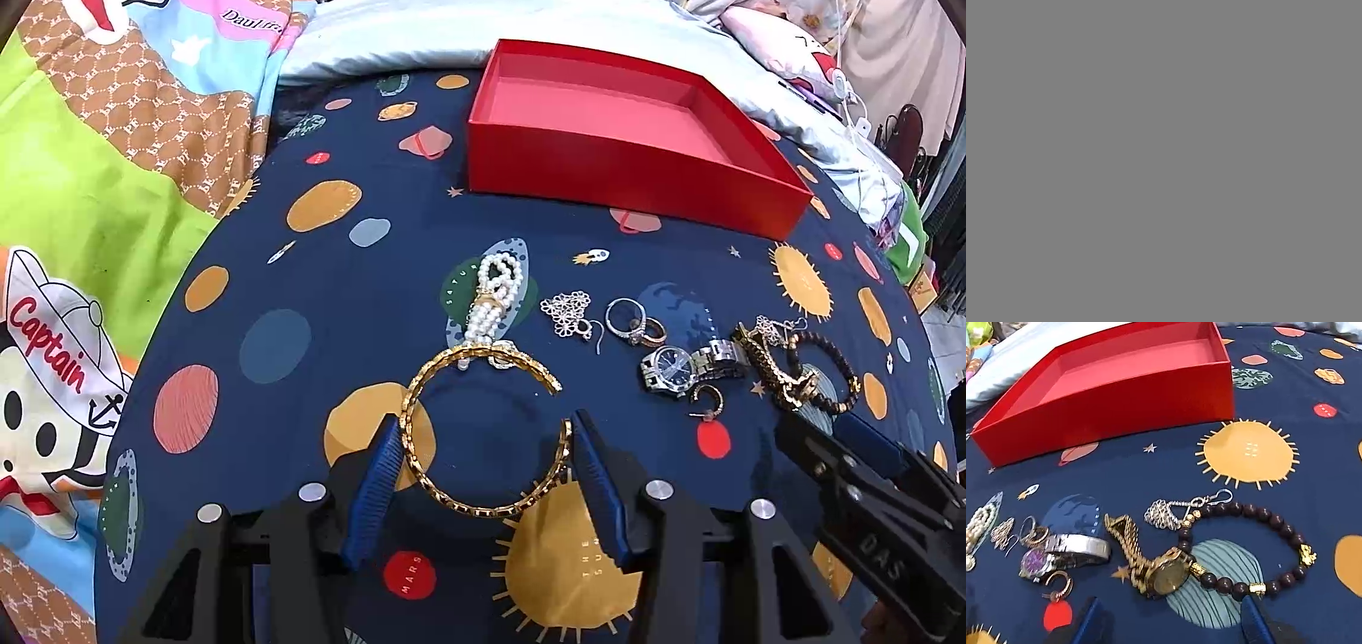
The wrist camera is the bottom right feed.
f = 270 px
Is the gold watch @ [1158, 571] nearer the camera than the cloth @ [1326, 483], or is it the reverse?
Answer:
the gold watch
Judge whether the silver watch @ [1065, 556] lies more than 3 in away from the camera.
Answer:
yes
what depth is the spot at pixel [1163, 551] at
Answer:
14.3 cm
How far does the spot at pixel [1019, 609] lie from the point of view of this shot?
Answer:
13.6 cm
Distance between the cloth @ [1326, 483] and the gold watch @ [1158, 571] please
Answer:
11.6 cm
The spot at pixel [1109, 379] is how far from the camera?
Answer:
32.4 cm
